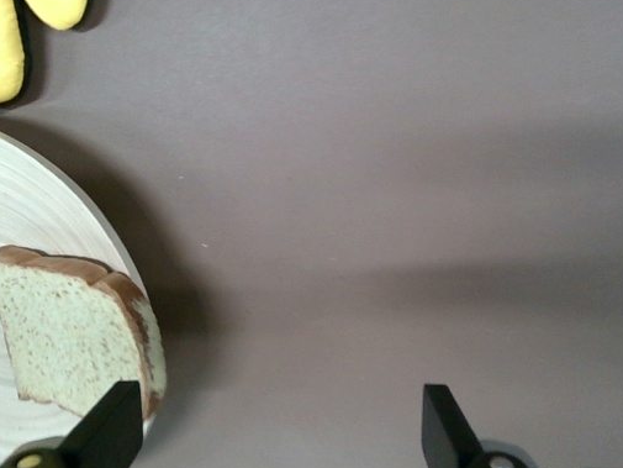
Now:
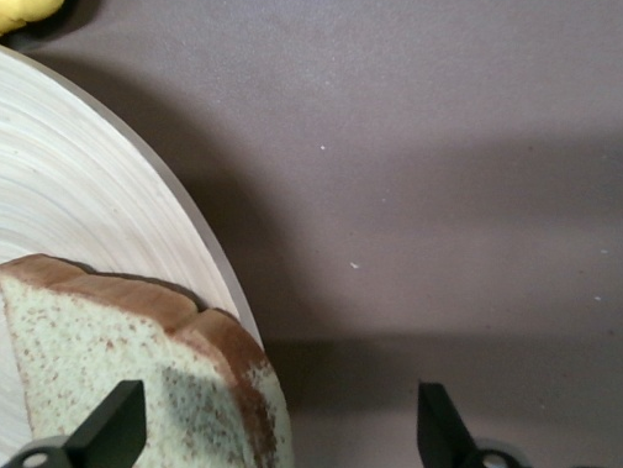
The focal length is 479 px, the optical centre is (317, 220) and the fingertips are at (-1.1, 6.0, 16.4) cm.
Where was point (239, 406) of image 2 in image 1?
[126, 319]
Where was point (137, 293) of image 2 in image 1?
[73, 265]
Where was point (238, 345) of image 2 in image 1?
[127, 289]
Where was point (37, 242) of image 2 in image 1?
[8, 237]
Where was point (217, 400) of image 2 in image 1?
[116, 318]
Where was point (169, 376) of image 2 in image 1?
[91, 308]
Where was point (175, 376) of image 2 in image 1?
[94, 308]
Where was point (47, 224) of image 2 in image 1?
[14, 226]
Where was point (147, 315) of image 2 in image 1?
[77, 276]
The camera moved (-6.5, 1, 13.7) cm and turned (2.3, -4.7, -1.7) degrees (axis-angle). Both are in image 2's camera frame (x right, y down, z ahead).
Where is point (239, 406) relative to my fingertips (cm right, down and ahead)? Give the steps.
Same point in image 1: (126, 319)
Lens distortion: small
With the camera's turn undone = (126, 319) rotated by (-2.3, 4.7, 1.7) degrees = (166, 331)
Parallax in y = 331 - 406 = -75 px
Pixels from centre = 331 - 220 = 111 px
Depth = (focal length · move down - pixels from centre · move ahead) / parallax = (479 · 1 - 111 · 13.7) / (-75) = (479 - 1520.7) / (-75) = -1041.7 / (-75) = 13.9 cm
Right of the camera = (x - centre x) · depth / focal length = (239 - 317) · 13.9 / 479 = -2.3 cm
Down from the camera = (y - centre y) · depth / focal length = (406 - 220) · 13.9 / 479 = 5.4 cm
Offset = (right, down, depth) - fingertips = (-2.3, 5.4, 13.9) - (-1.1, 6.0, 16.4) = (-1.2, -0.6, -2.5) cm
Between the fingers? yes
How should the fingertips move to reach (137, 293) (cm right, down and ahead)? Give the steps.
Same point in image 1: (73, 265)
Lens distortion: small, but the parallax is too slight for a reliable depth
Depth by eye ≈ 16.7 cm
Right of the camera = (x - centre x) · depth / focal length = (137 - 317) · 16.7 / 479 = -6.3 cm
Down from the camera = (y - centre y) · depth / focal length = (293 - 220) · 16.7 / 479 = 2.5 cm
Offset = (right, down, depth) - fingertips = (-6.3, 2.5, 16.7) - (-1.1, 6.0, 16.4) = (-5.2, -3.5, 0.3) cm
Between the fingers? no
